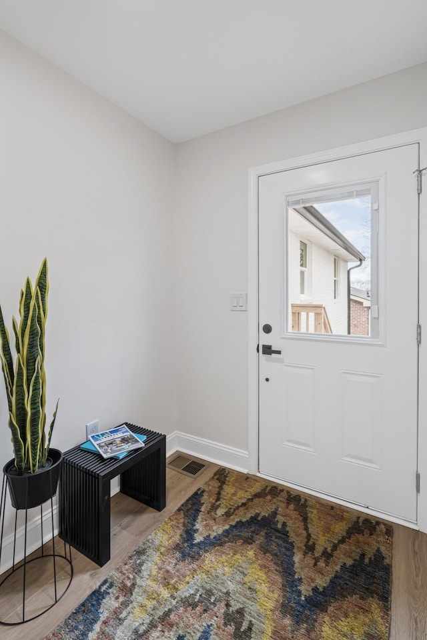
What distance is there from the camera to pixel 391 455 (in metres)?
1.86

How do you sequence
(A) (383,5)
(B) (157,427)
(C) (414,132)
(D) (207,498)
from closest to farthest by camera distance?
(A) (383,5) → (C) (414,132) → (D) (207,498) → (B) (157,427)

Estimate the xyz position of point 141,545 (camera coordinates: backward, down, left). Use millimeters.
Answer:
(-1696, 1141, 367)

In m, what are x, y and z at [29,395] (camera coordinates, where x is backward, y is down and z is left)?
(-1.36, 0.31, 0.75)

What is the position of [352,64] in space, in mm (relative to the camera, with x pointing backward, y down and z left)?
(-1727, -1320, -718)

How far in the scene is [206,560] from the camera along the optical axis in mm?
1596

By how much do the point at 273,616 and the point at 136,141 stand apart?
266 centimetres

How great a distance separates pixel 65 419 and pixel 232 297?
130 centimetres

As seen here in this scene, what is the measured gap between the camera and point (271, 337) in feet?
7.31

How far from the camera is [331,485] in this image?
2.06 meters

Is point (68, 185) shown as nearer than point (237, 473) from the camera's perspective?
Yes

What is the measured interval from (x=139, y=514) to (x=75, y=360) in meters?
0.97

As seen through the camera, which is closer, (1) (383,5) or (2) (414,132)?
(1) (383,5)

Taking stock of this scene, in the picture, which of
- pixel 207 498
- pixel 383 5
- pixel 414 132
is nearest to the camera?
pixel 383 5

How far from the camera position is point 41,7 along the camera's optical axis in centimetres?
139

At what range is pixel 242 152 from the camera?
2287 millimetres

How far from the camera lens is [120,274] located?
2.16 metres

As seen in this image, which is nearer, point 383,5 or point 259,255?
point 383,5

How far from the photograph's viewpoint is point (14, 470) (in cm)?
142

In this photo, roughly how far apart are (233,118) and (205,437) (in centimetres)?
229

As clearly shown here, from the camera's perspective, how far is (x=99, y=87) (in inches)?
75.7

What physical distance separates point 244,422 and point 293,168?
1724mm

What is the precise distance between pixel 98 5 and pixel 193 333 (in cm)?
188
